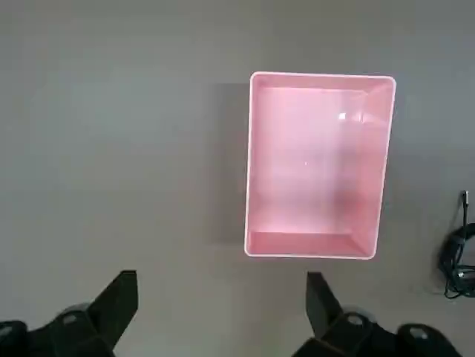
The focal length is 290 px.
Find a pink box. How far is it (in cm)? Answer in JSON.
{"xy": [318, 163], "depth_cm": 59.2}
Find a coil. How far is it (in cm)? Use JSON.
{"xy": [457, 256], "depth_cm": 61.6}
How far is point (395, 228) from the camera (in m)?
0.615
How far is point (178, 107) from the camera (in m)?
0.572
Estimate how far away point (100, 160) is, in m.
0.593
